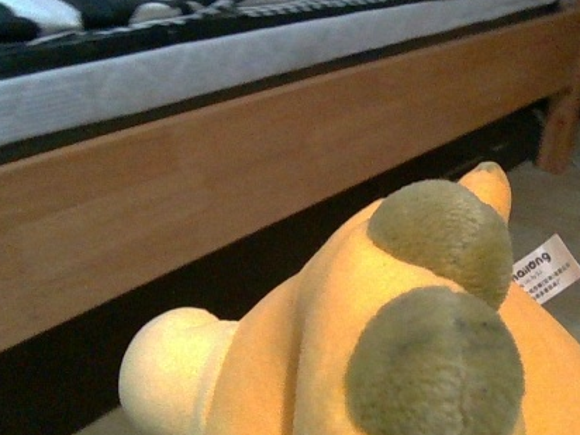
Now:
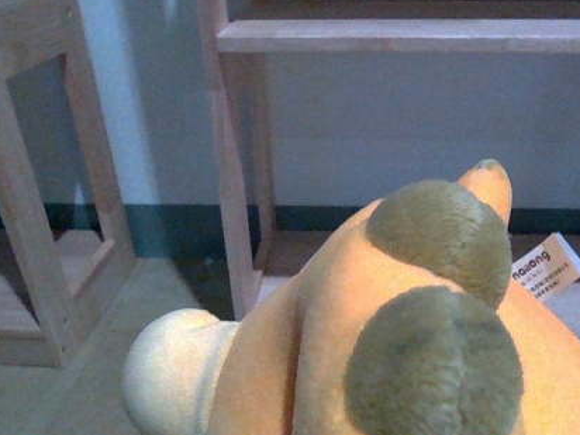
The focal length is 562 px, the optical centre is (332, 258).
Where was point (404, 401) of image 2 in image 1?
on the gripper
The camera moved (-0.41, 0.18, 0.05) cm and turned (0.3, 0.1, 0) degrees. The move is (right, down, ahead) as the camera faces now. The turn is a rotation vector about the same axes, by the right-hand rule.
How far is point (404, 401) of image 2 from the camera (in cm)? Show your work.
Same point in image 1: it moves with the camera, so can't triangulate
Depth by eye ≈ 6.2 cm
